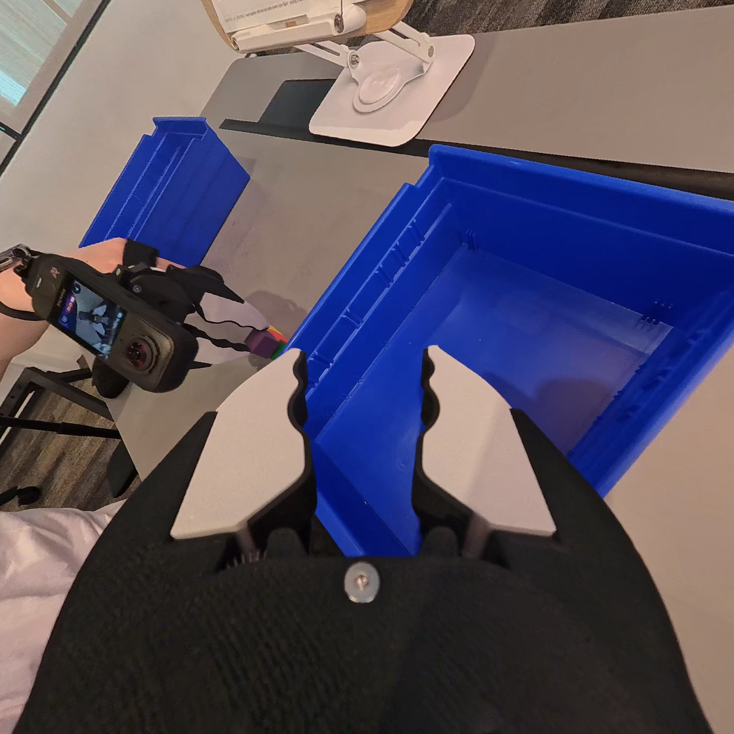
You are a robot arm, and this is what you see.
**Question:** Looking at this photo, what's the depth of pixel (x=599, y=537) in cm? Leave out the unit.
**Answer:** 6.0

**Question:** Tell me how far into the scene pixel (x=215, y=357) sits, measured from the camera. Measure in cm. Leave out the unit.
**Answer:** 31.5

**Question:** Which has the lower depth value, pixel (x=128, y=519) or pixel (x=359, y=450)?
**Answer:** pixel (x=128, y=519)

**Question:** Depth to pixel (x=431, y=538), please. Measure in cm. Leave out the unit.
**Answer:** 5.9

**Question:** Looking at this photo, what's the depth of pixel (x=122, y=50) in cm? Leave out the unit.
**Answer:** 202.4

